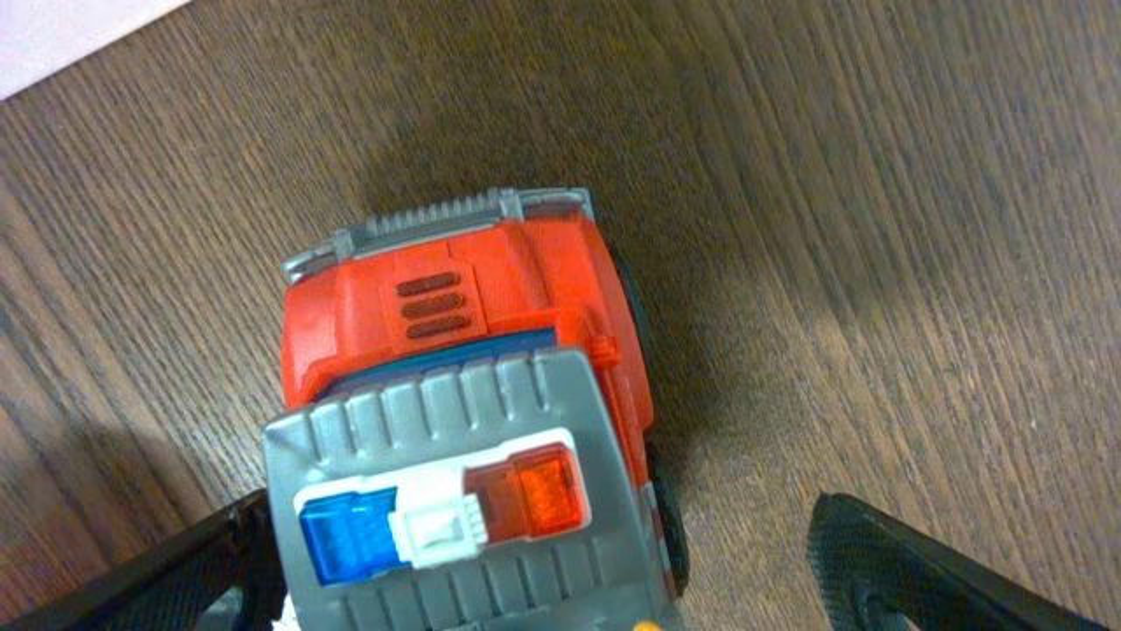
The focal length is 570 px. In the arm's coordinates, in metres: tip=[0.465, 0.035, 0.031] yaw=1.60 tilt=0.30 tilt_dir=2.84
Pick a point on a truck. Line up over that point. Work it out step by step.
Truck: at (473, 505)
Going straight down, the gripper lands at: (538, 434)
Gap right in the image ≈ -0.011 m
Gap up in the image ≈ 0.019 m, after correcting for the viewing angle (in raw pixels, the point is below the landing spot)
Image right, in the arm's axes = (cos(yaw), sin(yaw)) = (cos(1.60), sin(1.60)) = (-0.029, 1.000)
Image up, in the arm's axes = (-sin(yaw), cos(yaw)) = (-1.000, -0.029)
Move = gap right × image right + gap up × image up = -0.011 × (-0.029, 1.000) + 0.019 × (-1.000, -0.029) = (-0.019, -0.012) m
Target = tip + move = (0.465, 0.035) + (-0.019, -0.012) = (0.446, 0.023) m
Length of the move = √((-0.019)² + (-0.012)²) = 0.022 m
Lined up to begin with (within 0.02 m)? 0.022 ≥ 0.02, so no
